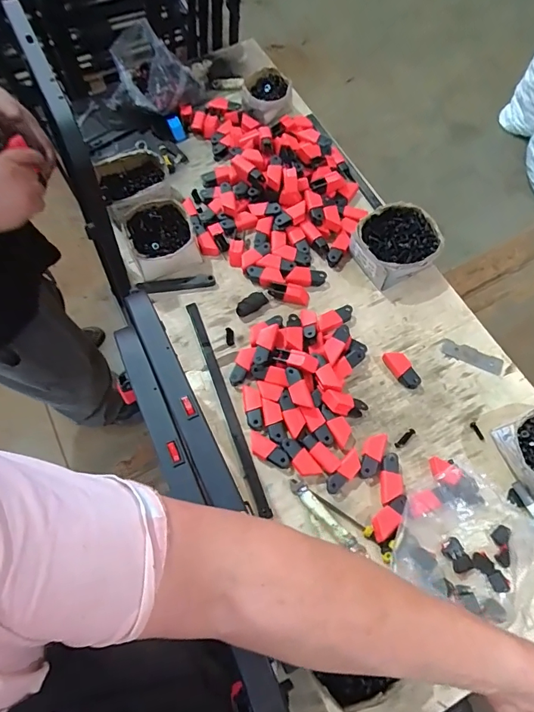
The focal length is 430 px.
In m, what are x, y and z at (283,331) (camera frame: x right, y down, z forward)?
(0.033, -0.049, 0.840)

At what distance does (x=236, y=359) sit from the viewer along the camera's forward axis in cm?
83.3

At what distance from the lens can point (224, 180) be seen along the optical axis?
0.998m

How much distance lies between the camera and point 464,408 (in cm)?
80.9

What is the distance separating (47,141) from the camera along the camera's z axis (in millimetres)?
775

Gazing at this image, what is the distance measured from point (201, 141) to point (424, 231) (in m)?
0.621

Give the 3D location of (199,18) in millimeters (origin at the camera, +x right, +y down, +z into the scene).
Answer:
(-235, -1183, 1500)

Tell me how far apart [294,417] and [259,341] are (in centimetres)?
15.9

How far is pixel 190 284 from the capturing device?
92.1 centimetres

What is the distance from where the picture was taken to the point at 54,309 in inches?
40.75

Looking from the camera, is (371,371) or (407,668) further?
(371,371)

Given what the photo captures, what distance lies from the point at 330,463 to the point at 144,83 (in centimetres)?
104.6

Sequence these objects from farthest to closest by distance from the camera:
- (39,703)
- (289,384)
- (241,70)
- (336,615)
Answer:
(241,70), (289,384), (336,615), (39,703)

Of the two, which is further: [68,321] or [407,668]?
[68,321]

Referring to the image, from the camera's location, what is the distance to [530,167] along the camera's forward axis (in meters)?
1.886

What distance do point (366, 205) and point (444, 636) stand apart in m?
0.899

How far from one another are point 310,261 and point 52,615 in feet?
2.673

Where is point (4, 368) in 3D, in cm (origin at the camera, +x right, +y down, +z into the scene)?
(-60.2, 2.9, 97.9)

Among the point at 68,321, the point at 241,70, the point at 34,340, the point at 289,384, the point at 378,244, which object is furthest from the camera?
the point at 241,70

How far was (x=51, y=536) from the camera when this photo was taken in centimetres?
24.1

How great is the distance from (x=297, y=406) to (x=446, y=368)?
0.312m

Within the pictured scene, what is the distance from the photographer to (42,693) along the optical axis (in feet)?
0.850

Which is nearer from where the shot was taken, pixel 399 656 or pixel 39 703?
pixel 39 703
